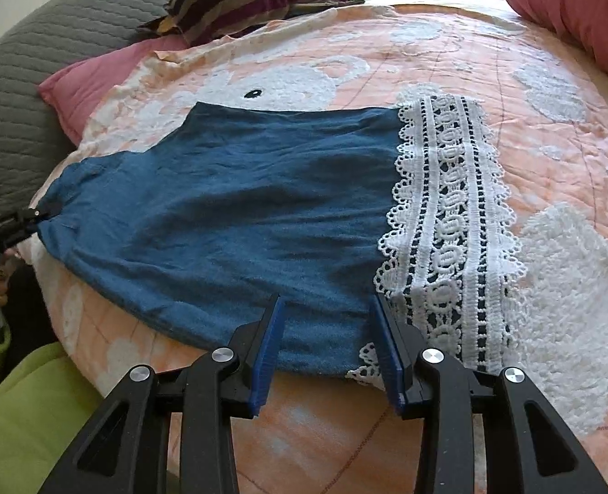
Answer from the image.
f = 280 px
Q1. Give me the range from the camera to pixel [420, 136]. Roughly is fine. Tell me briefly.
A1. Pixel [420, 136] sits about 6 inches away.

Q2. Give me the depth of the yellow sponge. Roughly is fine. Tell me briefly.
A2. I can't spot any yellow sponge.

Q3. Tell me how far into the scene pixel [556, 189] sits, measured from the camera. Roughly is fine. Tell me briefly.
A3. 5 inches.

